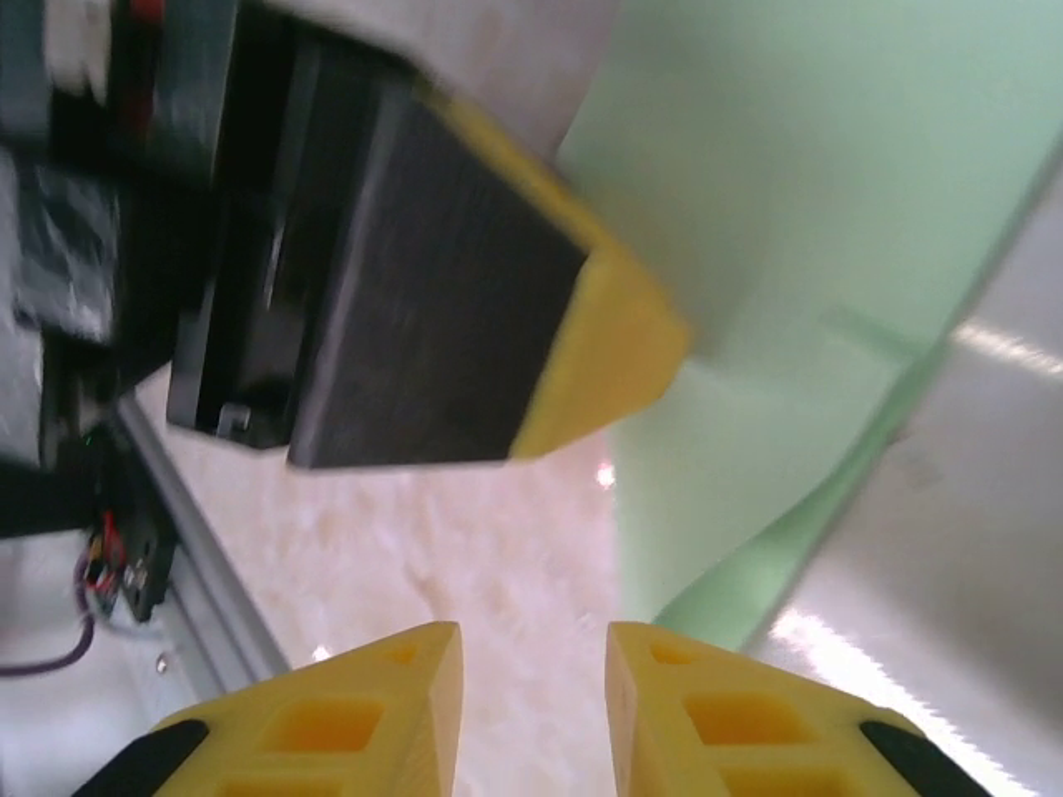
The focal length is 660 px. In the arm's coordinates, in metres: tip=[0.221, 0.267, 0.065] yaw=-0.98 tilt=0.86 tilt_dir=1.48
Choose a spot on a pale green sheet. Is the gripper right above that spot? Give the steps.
Pale green sheet: at (821, 165)
Going straight down, the gripper lands at: (714, 586)
Offset right in the image ≈ 0.024 m
Offset up in the image ≈ 0.081 m
Image right, in the arm's axes = (cos(yaw), sin(yaw)) = (cos(-0.98), sin(-0.98)) = (0.557, -0.830)
Image up, in the arm's axes = (-sin(yaw), cos(yaw)) = (0.830, 0.557)
Move = offset right · image right + offset up · image up = 0.024 · (0.557, -0.830) + 0.081 · (0.830, 0.557) = (0.081, 0.025) m
New position = tip + move = (0.221, 0.267) + (0.081, 0.025) = (0.302, 0.292) m
Length of the move = √(0.081² + 0.025²) = 0.085 m
Lined up (within 0.02 m)? 0.085 ≥ 0.02, so no
